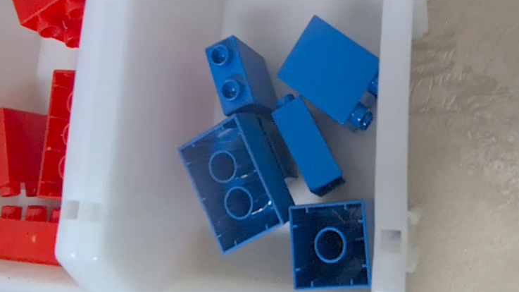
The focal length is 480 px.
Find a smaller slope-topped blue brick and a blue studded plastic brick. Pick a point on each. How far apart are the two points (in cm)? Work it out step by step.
Smaller slope-topped blue brick: at (241, 76), depth ≈ 21.2 cm
Blue studded plastic brick: at (232, 167), depth ≈ 20.8 cm
Difference across the image ≈ 3.8 cm
Depth difference = 21.2 - 20.8 = 0.4 cm
Total distance = √(difference across the image² + depth difference²) = √(3.8² + 0.4²) = 3.8 cm
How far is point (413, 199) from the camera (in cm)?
22.9
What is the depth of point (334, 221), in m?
0.198
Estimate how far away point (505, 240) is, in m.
0.217
